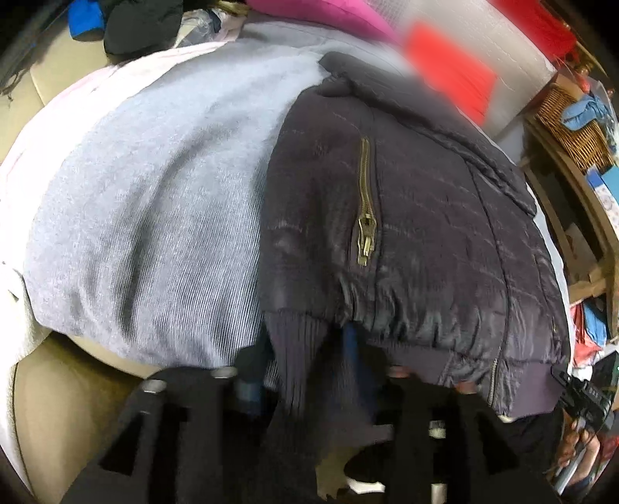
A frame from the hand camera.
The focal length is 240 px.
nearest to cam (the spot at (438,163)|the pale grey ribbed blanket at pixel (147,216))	The pale grey ribbed blanket at pixel (147,216)
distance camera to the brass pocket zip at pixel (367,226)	15.0 centimeters
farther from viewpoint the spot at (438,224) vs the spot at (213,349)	The spot at (438,224)
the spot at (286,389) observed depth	9.5 centimeters
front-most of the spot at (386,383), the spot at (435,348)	The spot at (386,383)
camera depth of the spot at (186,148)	16.6 centimeters
